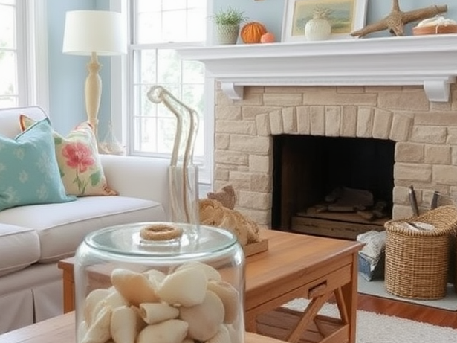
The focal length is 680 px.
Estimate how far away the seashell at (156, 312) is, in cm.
73.5
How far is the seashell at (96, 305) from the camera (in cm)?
82.1
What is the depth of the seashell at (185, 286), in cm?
74.3
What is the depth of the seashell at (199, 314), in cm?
75.2
